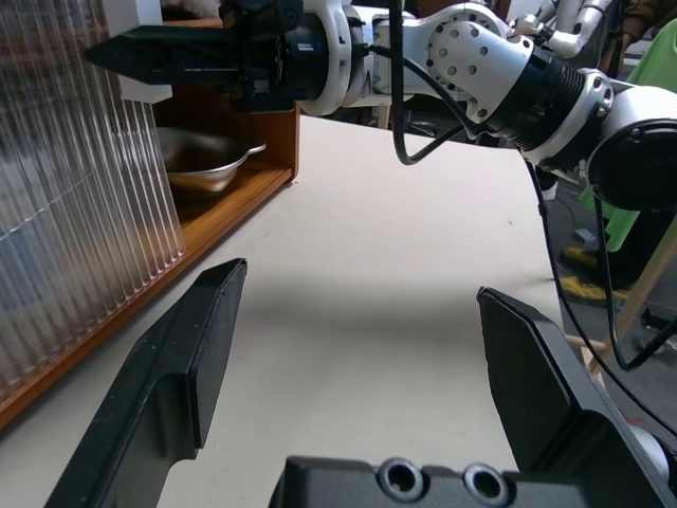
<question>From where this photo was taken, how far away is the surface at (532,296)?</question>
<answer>33 cm.</answer>
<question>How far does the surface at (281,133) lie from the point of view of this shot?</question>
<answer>44 cm.</answer>
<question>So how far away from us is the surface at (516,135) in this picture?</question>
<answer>27 cm.</answer>
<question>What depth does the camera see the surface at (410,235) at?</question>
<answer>40 cm.</answer>
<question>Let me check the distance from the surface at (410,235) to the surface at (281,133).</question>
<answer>17 cm.</answer>
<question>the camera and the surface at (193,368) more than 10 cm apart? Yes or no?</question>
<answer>No.</answer>
